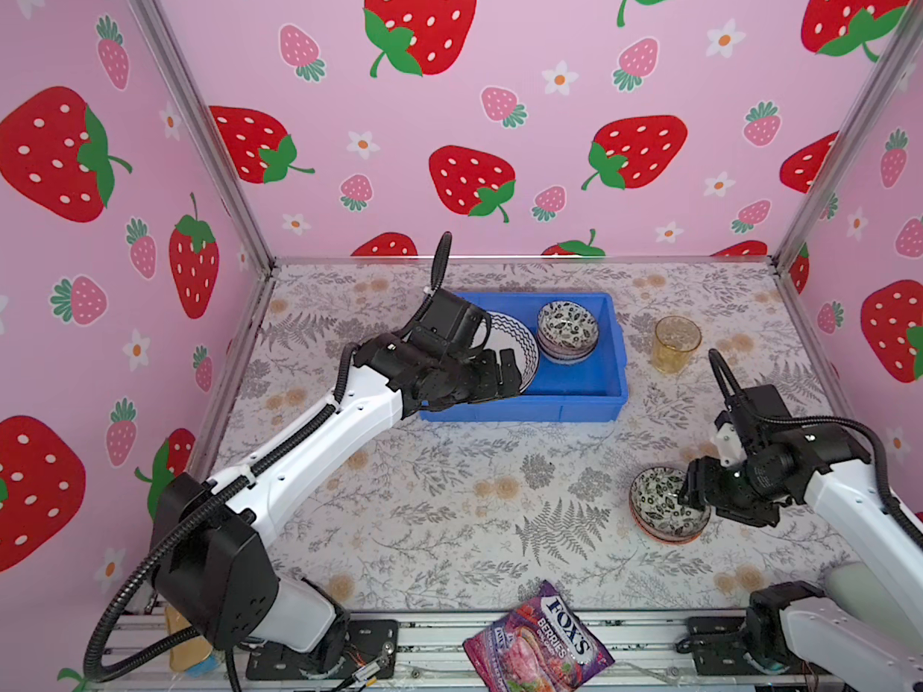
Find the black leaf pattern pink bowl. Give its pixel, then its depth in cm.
(568, 332), 105.3 cm
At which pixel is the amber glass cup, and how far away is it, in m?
(673, 335), 1.057 m
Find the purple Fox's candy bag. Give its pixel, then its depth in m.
(540, 649), 0.731 m
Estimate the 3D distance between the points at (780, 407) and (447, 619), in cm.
54.4
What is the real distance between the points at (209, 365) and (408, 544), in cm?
53.1
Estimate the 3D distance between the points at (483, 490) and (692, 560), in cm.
34.0
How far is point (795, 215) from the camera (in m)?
1.186
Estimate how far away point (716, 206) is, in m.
1.172
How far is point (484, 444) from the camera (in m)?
0.959
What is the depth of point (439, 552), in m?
0.843
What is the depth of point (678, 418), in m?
0.992
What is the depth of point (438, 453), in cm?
95.0
